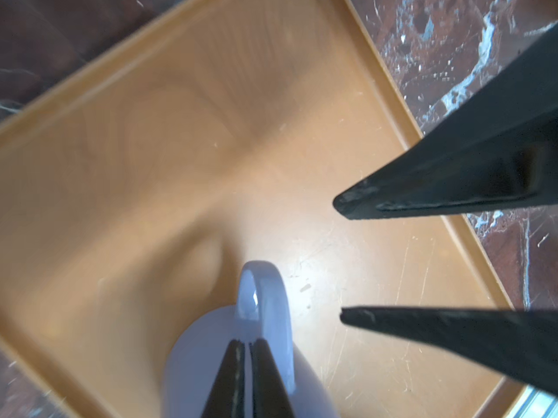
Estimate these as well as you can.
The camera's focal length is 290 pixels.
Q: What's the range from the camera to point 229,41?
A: Around 6.9 inches.
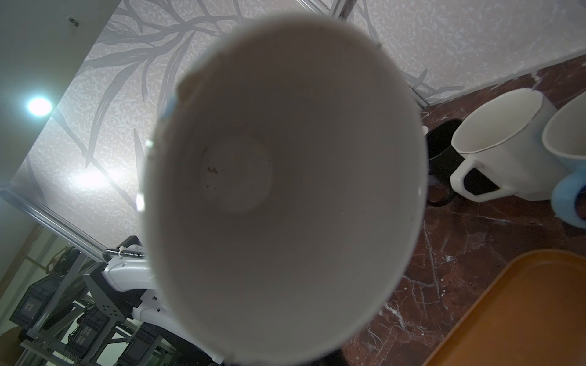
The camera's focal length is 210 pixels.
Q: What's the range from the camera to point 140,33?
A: Around 25.2 inches.
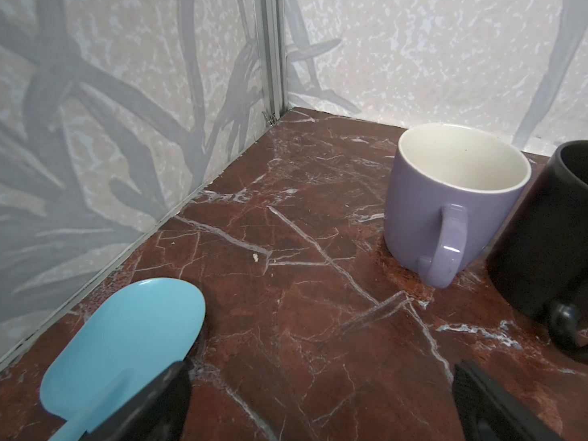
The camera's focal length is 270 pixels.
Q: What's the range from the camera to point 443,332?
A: Around 7.0 inches.
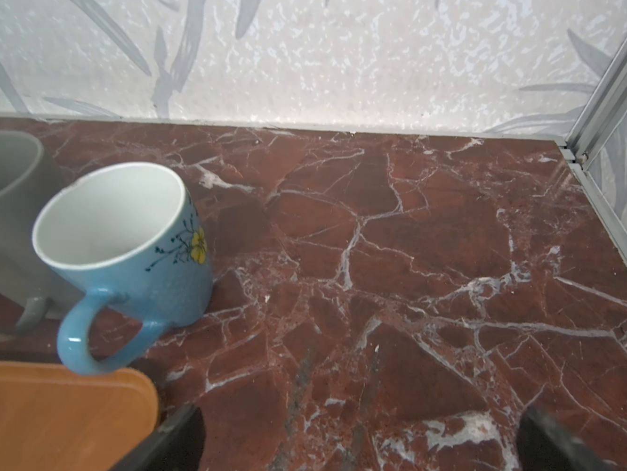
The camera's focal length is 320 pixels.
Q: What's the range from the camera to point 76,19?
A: Around 16.7 inches.
